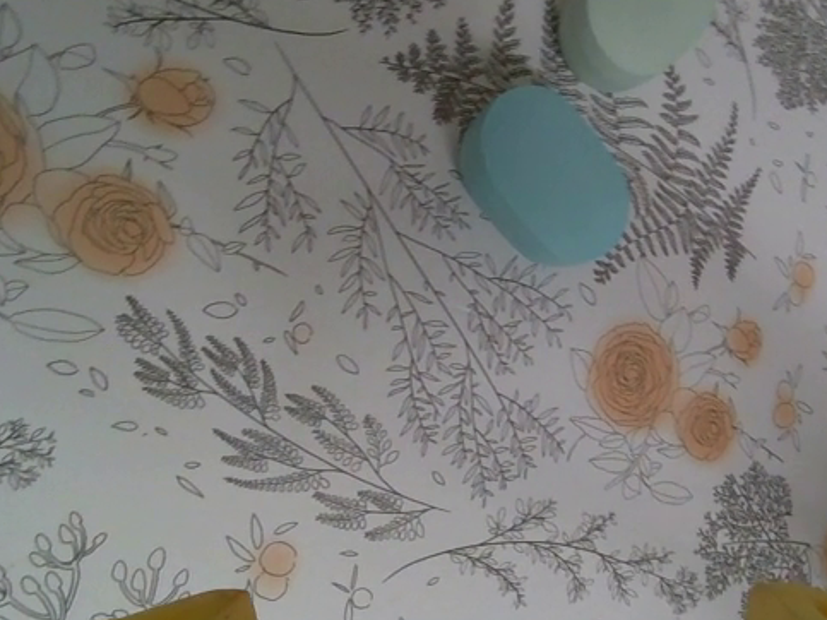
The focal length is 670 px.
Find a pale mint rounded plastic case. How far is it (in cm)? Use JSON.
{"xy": [632, 17], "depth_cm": 21.9}
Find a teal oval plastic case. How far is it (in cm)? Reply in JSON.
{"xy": [545, 173], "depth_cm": 20.5}
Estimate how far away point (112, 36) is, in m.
0.178
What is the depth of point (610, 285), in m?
0.245
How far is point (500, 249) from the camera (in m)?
0.227
